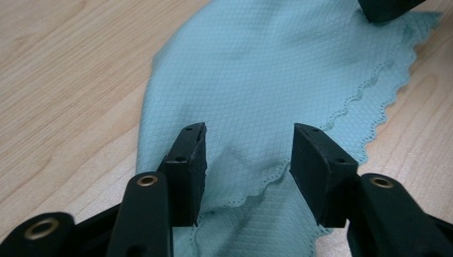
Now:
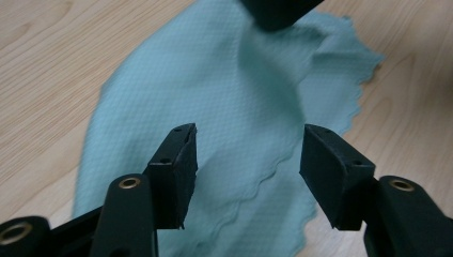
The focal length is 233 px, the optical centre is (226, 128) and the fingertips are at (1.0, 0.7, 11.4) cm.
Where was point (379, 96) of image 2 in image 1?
[425, 73]
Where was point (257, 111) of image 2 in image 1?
[300, 84]
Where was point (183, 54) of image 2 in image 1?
[230, 27]
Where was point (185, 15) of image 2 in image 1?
out of view
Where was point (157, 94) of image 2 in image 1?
[207, 64]
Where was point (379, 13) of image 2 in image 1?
out of view
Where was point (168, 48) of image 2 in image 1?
[216, 21]
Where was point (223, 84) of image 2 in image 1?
[268, 57]
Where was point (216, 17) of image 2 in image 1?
out of view
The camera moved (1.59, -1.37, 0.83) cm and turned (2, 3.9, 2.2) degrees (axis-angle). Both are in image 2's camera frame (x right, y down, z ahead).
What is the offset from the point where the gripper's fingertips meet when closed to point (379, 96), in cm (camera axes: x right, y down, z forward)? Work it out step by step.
In image 1: (425, 73)
Lens distortion: small
Corrected for the turn = (425, 73) rotated by (-2, -3.9, -2.2) degrees = (396, 77)
Shift in y = 77 − 96 = -19 px
Pixels from centre = 77 − 128 = -51 px
Depth = (focal length × move down − pixels from centre × move ahead) / shift = (233 × (-1.37) − (-51) × 0.83) / (-19) = (-319.21 − (-42.33)) / (-19) = -276.88 / (-19) = 14.6 cm
Right of the camera = (x − centre x) × depth / focal length = (379 − 226) × 14.6 / 233 = 9.6 cm
Down from the camera = (y − centre y) × depth / focal length = (96 − 128) × 14.6 / 233 = -2.0 cm
From the fingertips = (right, down, depth) − fingertips = (9.6, -2.0, 14.6) − (1.0, 0.7, 11.4) = (8.6, -2.7, 3.2) cm
Would closing now pinch that exact spot? no
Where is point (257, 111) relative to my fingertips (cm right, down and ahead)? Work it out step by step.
In image 1: (300, 84)
Lens distortion: small
Corrected for the turn = (300, 84) rotated by (-2, -3.9, -2.2) degrees = (281, 91)
Shift in x = 281 − 257 = 24 px
Pixels from centre = 281 − 226 = 55 px
Depth = (focal length × move right − pixels from centre × move ahead) / shift = (233 × 1.59 − 55 × 0.83) / 24 = (370.47 − 45.65) / 24 = 324.82 / 24 = 13.5 cm
Right of the camera = (x − centre x) × depth / focal length = (257 − 226) × 13.5 / 233 = 1.8 cm
Down from the camera = (y − centre y) × depth / focal length = (111 − 128) × 13.5 / 233 = -1.0 cm
From the fingertips = (right, down, depth) − fingertips = (1.8, -1.0, 13.5) − (1.0, 0.7, 11.4) = (0.8, -1.7, 2.1) cm
Would closing now pinch that exact spot? no
